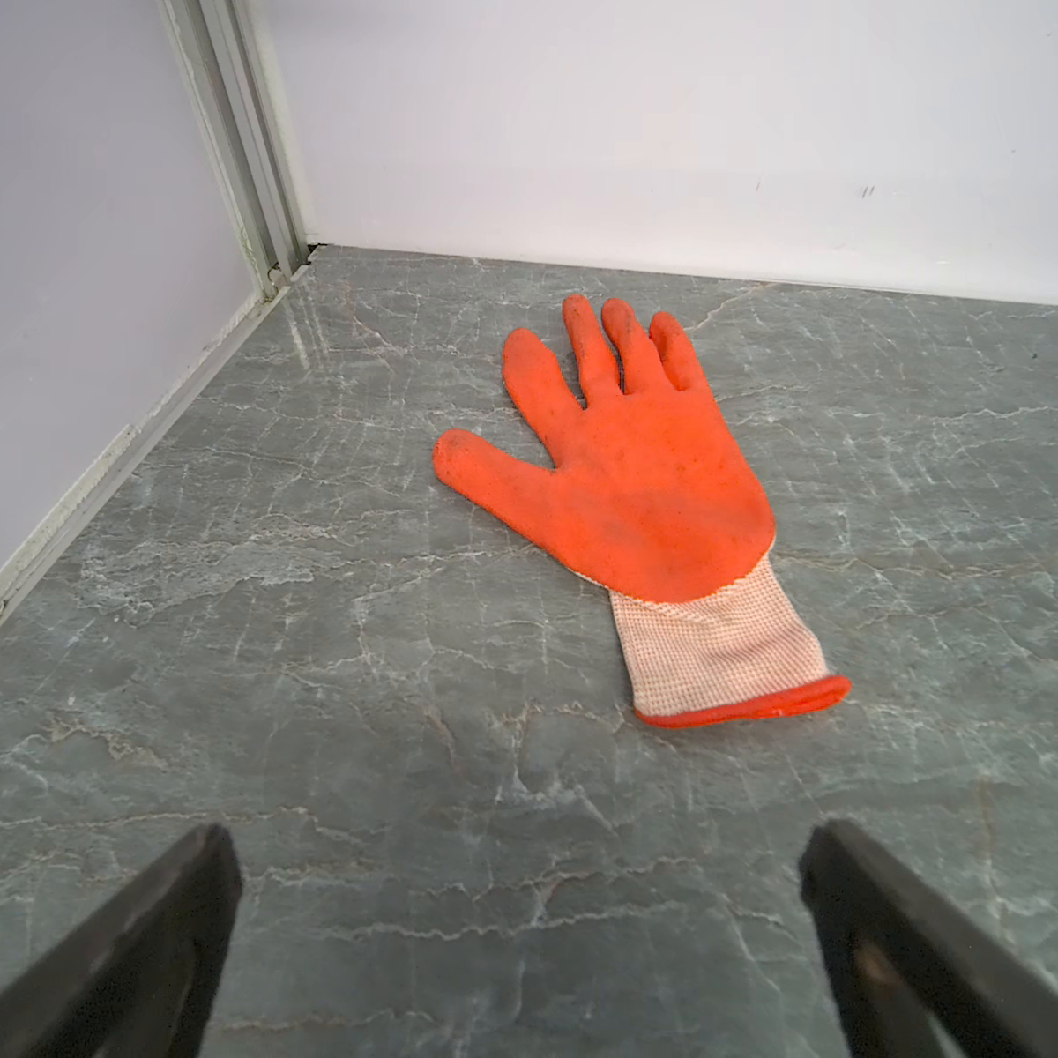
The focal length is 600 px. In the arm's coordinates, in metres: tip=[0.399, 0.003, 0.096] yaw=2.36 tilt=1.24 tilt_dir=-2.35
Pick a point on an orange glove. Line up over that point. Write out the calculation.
Orange glove: at (627, 478)
Spot straight below the gripper: (514, 964)
Error right in the picture: about 0.050 m
Error up in the picture: about 0.162 m
Picture right, in the arm's axes = (cos(yaw), sin(yaw)) = (cos(2.36), sin(2.36)) = (-0.710, 0.704)
Picture up, in the arm's axes = (-sin(yaw), cos(yaw)) = (-0.704, -0.710)
Move = error right * picture right + error up * picture up = 0.050 * (-0.710, 0.704) + 0.162 * (-0.704, -0.710) = (-0.150, -0.080) m
New position = tip + move = (0.399, 0.003) + (-0.150, -0.080) = (0.249, -0.077) m
Distance to move = sqrt((-0.150)^2 + (-0.080)^2) = 0.170 m
Lined up to begin with (within 0.02 m)? 0.170 >= 0.02, so no
